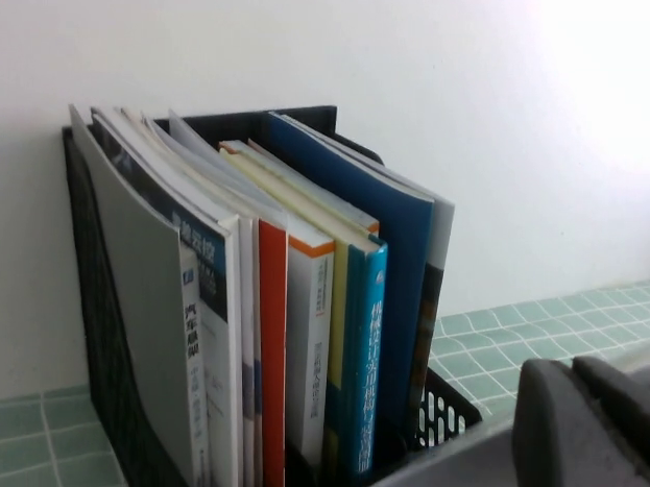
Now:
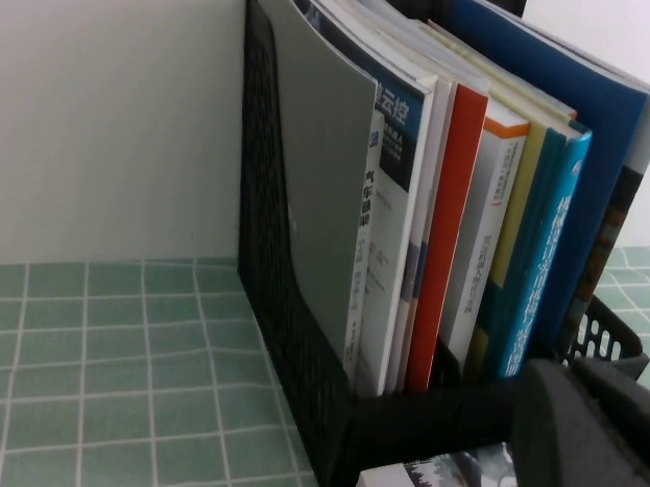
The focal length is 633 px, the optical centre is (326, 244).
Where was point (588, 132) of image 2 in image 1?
[385, 245]
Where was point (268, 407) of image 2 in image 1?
out of view
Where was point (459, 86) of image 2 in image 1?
[260, 221]
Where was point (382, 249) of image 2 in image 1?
[215, 375]
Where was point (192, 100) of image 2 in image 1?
[19, 236]
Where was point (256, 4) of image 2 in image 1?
[72, 145]
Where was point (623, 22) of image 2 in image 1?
[426, 120]
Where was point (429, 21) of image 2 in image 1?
[249, 140]
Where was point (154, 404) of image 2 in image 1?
out of view
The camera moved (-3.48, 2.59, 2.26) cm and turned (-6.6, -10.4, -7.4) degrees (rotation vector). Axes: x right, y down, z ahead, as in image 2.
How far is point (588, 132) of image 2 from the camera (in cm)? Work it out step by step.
In image 1: (385, 245)
Lens distortion: small
Corrected for the turn = (385, 245) rotated by (6.6, 10.4, 7.4) degrees = (509, 186)
Disparity in x = 509 - 588 = -79 px
Pixels from centre = 509 - 326 = 183 px
Depth = (focal length * move right - pixels from centre * move ahead) / disparity = (633 * (-3.48) - 183 * 2.26) / (-79) = (-2202.84 - 413.58) / (-79) = -2616.42 / (-79) = 33.1 cm
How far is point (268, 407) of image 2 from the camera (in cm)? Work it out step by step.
In image 1: out of view, so can't triangulate
Depth by eye: about 50.4 cm
